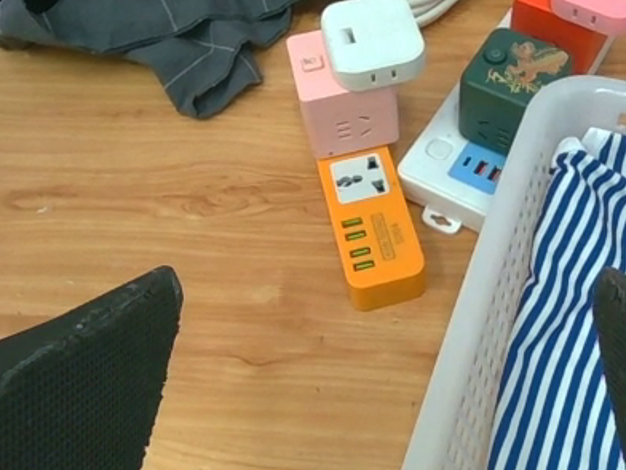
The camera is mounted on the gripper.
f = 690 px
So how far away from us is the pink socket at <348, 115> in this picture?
Depth: 42.8 cm.
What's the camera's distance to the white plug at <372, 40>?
It's 40.7 cm away.
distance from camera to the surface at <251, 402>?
About 42.0 cm.
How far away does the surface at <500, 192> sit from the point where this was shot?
It's roughly 34.4 cm from the lens.
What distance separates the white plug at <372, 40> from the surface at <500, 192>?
I'd say 12.9 cm.
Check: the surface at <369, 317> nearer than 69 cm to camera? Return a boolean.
True
